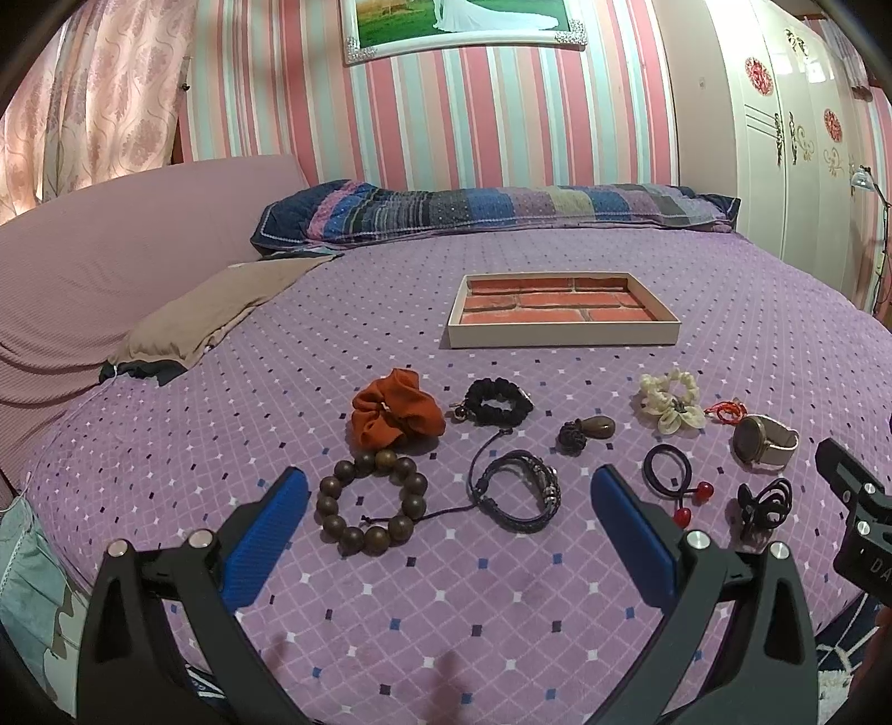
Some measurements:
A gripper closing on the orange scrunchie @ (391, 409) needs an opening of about 54 mm.
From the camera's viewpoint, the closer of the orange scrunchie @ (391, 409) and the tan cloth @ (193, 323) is the orange scrunchie.
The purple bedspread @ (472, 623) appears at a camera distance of 178 mm.
